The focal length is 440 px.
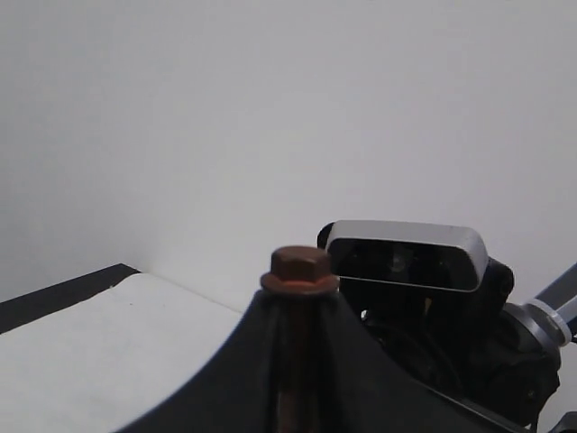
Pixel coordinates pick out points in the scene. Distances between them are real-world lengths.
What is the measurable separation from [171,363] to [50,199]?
0.457 metres

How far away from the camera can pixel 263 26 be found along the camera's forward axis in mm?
659

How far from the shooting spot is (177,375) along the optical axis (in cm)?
58.8

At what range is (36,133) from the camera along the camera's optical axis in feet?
2.778

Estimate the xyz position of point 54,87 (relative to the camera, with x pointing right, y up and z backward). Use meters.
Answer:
(-0.424, 0.199, -0.812)

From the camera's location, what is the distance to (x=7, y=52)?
2.715 ft

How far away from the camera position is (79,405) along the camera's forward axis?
48.6cm

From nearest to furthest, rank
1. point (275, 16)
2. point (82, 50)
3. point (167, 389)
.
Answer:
point (167, 389) < point (275, 16) < point (82, 50)

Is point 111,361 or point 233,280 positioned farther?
point 233,280

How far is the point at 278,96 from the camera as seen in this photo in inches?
26.67

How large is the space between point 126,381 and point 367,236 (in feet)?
1.501

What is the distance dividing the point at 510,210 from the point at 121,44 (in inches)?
25.79

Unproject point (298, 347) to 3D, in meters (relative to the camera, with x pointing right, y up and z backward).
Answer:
(0.002, -0.034, -0.100)

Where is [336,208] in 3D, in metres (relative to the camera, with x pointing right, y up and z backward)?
(0.073, -0.018, -0.686)

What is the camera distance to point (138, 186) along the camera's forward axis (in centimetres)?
80.7

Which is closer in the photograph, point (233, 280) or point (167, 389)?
point (167, 389)

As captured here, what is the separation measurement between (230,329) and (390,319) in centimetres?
56.4

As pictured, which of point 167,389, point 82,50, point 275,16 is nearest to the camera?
point 167,389

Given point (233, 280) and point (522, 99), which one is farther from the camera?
point (233, 280)

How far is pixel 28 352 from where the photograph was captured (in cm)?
54.5

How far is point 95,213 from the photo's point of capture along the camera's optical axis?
851mm

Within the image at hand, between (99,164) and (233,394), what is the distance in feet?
2.723

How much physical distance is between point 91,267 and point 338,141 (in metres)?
0.556
